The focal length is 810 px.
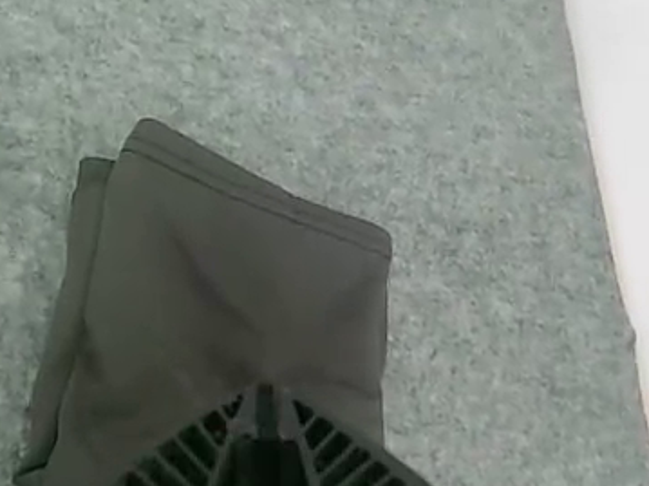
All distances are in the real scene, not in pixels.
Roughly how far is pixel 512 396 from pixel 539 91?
0.24m

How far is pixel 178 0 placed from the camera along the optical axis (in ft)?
1.49

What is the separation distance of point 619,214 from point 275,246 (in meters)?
0.30

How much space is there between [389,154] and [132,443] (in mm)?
242

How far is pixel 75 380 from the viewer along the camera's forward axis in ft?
1.10

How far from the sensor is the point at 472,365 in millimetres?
469

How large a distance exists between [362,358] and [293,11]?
222 millimetres

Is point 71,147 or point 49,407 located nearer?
point 49,407

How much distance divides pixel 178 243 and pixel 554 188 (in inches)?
11.79

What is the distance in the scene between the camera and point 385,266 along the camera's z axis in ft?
1.40

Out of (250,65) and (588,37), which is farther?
(588,37)

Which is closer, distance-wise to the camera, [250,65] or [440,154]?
[250,65]

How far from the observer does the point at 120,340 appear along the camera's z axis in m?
0.34

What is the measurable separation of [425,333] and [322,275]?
0.09 m

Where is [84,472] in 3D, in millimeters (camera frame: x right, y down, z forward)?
(-95, 91, 321)

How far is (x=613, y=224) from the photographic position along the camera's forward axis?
0.58 m

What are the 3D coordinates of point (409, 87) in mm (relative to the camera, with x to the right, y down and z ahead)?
(54, -99, 526)

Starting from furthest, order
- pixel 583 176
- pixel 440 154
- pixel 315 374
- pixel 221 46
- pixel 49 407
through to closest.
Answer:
1. pixel 583 176
2. pixel 440 154
3. pixel 221 46
4. pixel 315 374
5. pixel 49 407

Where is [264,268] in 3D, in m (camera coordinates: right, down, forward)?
(-0.029, 0.012, 0.392)

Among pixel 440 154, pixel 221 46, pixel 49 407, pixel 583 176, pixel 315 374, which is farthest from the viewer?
pixel 583 176

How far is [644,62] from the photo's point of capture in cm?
58.1

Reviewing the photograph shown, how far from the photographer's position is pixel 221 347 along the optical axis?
0.37m

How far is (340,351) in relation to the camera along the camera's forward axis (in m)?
0.40
